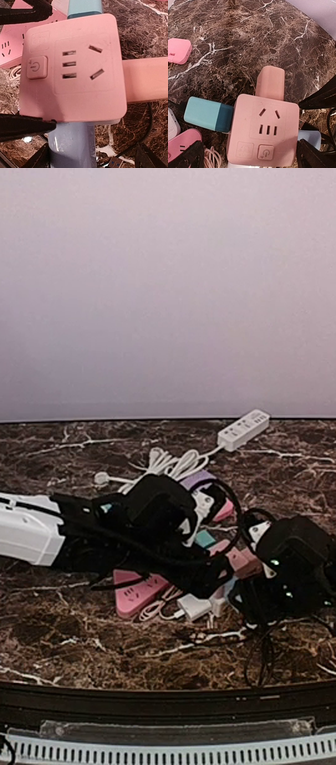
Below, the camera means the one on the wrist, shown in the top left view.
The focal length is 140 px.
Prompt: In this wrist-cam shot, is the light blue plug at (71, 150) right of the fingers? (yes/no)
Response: no

